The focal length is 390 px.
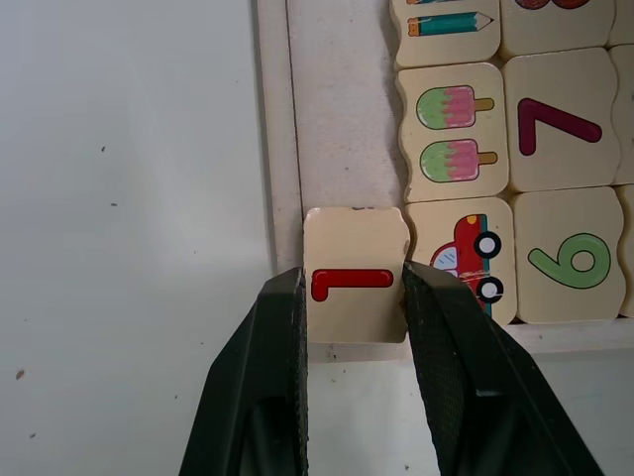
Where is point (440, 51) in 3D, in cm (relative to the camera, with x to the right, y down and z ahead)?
(3.3, -4.9, 10.3)

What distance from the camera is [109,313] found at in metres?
0.12

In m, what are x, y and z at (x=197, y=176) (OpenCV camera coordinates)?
(-0.034, -0.017, 0.112)

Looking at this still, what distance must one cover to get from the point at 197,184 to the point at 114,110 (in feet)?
0.11

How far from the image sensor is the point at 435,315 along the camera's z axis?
7.6 cm

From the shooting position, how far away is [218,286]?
113 millimetres

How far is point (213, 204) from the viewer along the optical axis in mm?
112

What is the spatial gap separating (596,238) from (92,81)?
0.15m

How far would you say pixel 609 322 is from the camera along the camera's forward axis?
106 mm

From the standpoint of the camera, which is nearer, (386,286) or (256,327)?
(256,327)

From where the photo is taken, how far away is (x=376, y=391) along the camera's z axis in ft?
0.36

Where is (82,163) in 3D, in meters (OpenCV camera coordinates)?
(-0.069, -0.022, 0.113)

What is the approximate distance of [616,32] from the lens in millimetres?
101

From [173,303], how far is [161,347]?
1.4cm

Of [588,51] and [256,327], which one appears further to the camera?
[588,51]

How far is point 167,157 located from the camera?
0.11 m

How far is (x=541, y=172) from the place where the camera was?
0.339ft

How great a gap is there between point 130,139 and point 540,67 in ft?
0.38

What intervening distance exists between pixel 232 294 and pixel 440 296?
0.06 metres

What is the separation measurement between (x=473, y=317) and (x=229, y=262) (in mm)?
68
